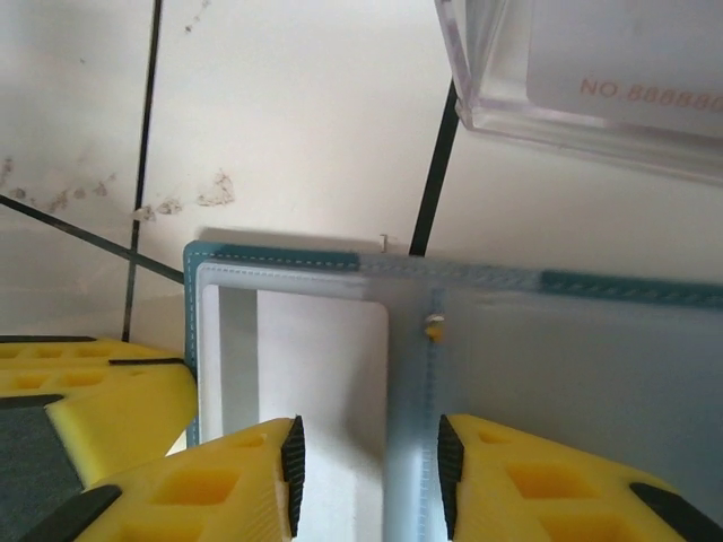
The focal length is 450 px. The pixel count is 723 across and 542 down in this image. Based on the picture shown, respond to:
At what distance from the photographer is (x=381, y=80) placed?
0.104m

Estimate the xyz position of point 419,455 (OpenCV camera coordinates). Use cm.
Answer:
(1.4, 4.3, 10.6)

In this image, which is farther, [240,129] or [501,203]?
[240,129]

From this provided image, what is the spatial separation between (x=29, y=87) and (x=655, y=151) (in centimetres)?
21.0

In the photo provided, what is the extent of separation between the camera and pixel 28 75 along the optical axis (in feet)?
0.561

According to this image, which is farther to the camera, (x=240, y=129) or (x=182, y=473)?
(x=240, y=129)

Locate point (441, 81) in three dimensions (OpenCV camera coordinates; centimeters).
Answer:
(1.8, -4.3, 9.8)

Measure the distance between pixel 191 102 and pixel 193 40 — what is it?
18mm

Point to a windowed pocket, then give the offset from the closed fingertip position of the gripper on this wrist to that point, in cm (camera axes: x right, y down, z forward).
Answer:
(305,351), offset (-1.6, -1.5, 2.2)

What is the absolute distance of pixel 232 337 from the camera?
121 mm

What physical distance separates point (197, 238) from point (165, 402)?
0.049 metres

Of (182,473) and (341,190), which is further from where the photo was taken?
(341,190)

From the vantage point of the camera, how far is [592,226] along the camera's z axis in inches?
3.44

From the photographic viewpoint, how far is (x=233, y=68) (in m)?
0.124

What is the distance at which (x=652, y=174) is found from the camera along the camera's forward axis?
0.082 meters

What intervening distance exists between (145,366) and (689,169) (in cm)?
14.0

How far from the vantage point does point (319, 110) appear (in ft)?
0.371

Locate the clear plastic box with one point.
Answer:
(588, 80)

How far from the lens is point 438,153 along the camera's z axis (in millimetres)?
100
